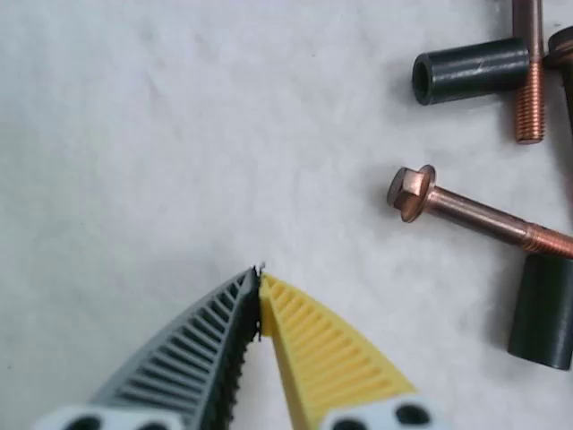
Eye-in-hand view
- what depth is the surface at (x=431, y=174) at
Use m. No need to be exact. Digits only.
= 0.15
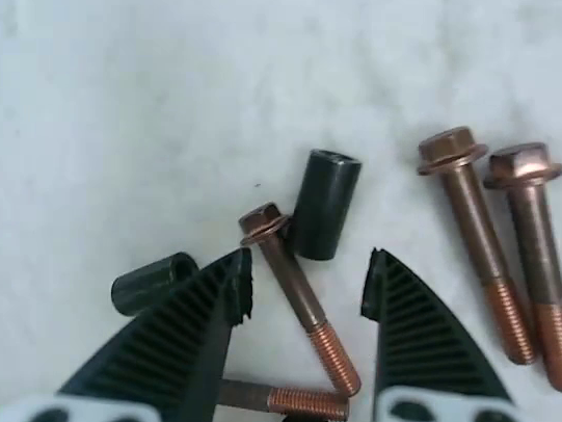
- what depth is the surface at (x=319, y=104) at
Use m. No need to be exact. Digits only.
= 0.16
